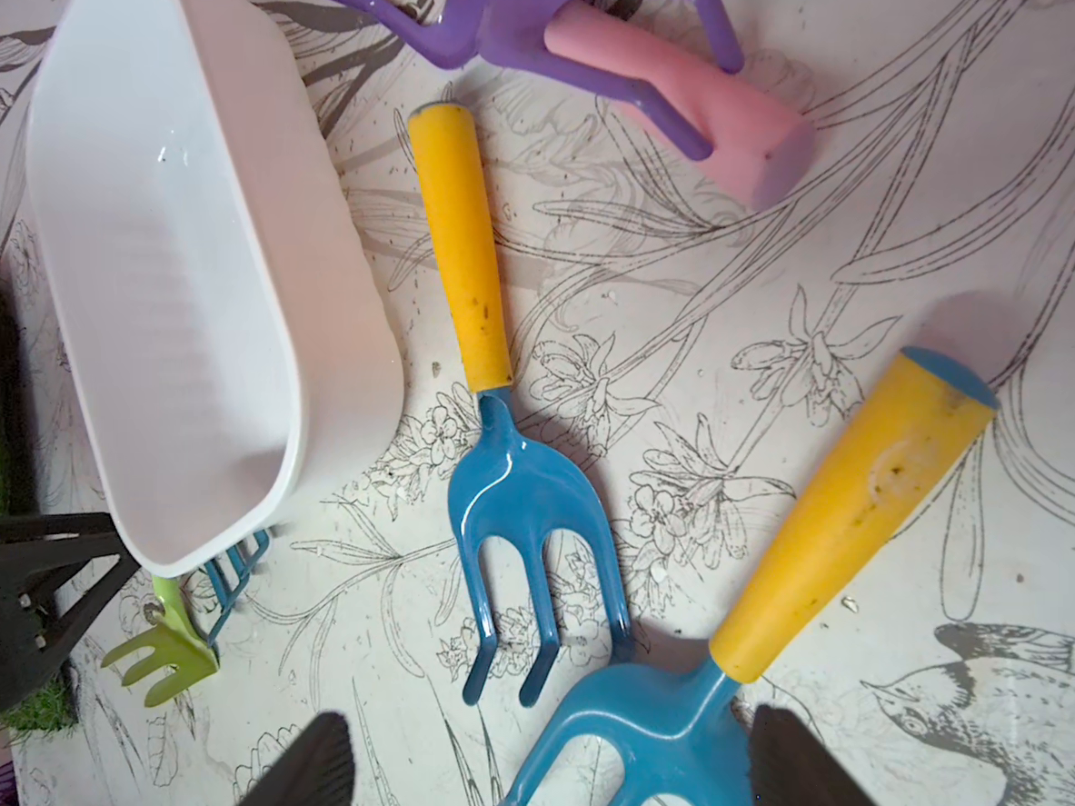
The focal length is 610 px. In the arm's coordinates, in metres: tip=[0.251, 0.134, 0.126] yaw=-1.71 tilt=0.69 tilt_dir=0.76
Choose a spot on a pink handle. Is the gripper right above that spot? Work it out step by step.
Pink handle: at (762, 139)
Where the gripper would land: (759, 554)
Error right in the image ≈ 0.006 m
Error up in the image ≈ 0.112 m
Image right, in the arm's axes = (cos(yaw), sin(yaw)) = (cos(-1.71), sin(-1.71)) = (-0.139, -0.990)
Image up, in the arm's axes = (-sin(yaw), cos(yaw)) = (0.990, -0.139)
Move = error right × image right + error up × image up = 0.006 × (-0.139, -0.990) + 0.112 × (0.990, -0.139) = (0.110, -0.022) m
New position = tip + move = (0.251, 0.134) + (0.110, -0.022) = (0.361, 0.112) m
Length of the move = √(0.110² + (-0.022)²) = 0.112 m
Lined up (within 0.02 m)? 0.112 ≥ 0.02, so no
